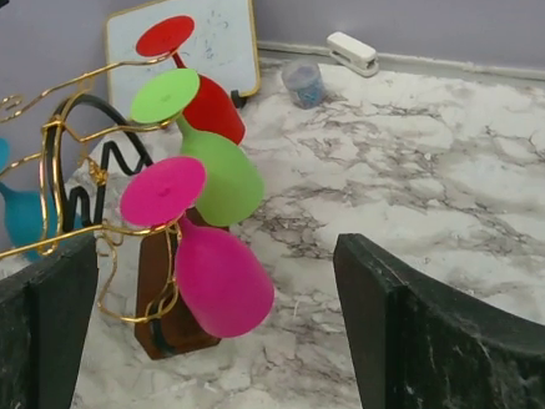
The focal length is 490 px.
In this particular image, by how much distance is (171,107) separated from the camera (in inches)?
17.34

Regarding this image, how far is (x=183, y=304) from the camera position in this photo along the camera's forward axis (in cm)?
61.4

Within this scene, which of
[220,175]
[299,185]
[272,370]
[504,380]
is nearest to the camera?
[504,380]

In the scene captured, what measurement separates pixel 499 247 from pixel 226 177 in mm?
305

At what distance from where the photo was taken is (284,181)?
0.70 metres

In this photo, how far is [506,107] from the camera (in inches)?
25.59

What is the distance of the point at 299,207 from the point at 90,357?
0.34m

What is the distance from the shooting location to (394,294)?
9.9 cm

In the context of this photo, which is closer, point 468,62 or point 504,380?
point 504,380

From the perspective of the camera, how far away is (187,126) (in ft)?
1.61

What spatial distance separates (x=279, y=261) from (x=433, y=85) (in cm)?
34.0

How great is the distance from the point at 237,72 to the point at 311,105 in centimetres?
14.2

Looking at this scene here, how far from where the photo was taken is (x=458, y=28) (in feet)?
2.26

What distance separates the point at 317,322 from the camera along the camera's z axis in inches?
22.43

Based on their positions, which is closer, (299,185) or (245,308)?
(245,308)

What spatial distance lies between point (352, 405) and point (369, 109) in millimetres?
414

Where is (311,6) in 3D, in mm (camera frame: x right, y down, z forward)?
(63, -325, 797)

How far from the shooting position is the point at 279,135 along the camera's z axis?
0.76 m

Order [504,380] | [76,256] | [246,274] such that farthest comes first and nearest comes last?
[246,274], [76,256], [504,380]

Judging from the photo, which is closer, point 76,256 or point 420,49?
point 76,256

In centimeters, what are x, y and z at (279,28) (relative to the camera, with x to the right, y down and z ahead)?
(1.3, -31.9, 87.7)

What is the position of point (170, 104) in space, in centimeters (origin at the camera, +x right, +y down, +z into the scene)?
(-9.4, -9.3, 44.4)

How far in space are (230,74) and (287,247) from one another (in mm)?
340
